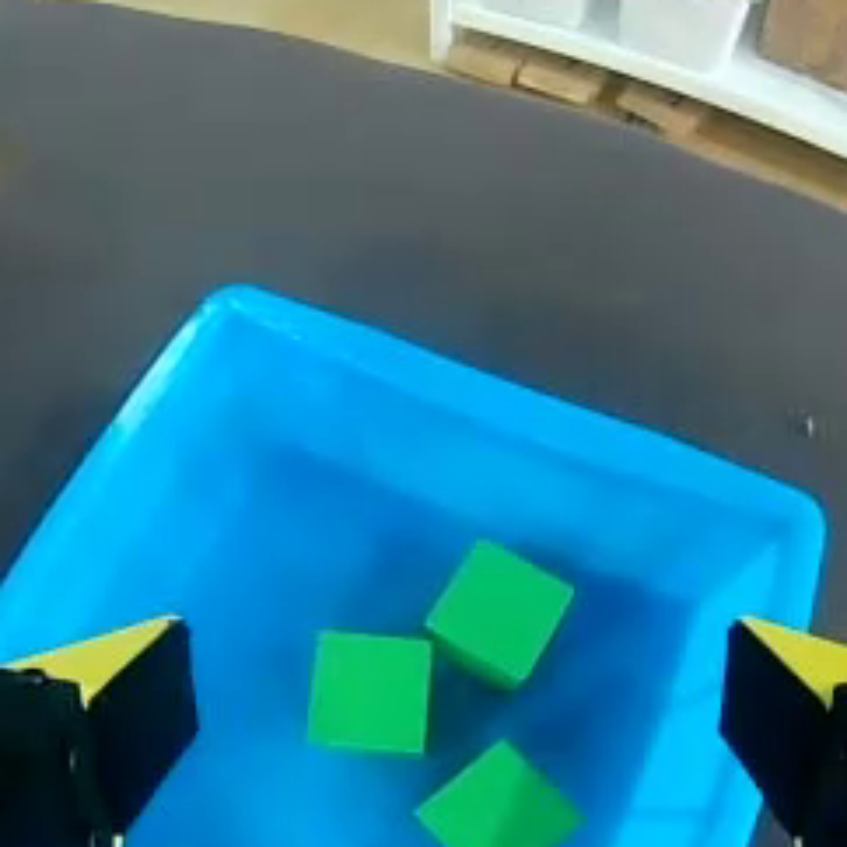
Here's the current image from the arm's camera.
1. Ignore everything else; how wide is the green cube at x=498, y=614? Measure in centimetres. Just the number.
2.9
